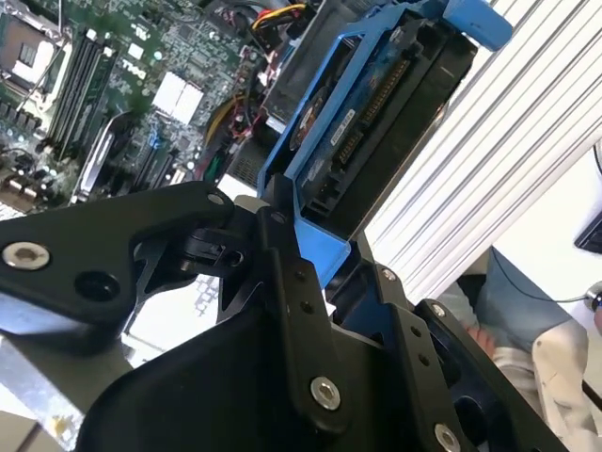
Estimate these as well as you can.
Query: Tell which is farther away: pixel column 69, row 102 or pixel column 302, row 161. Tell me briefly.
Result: Pixel column 69, row 102, by depth.
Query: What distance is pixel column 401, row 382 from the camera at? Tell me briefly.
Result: 7.8 cm.
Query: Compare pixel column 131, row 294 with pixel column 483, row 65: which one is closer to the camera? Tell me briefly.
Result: Pixel column 131, row 294 is in front.
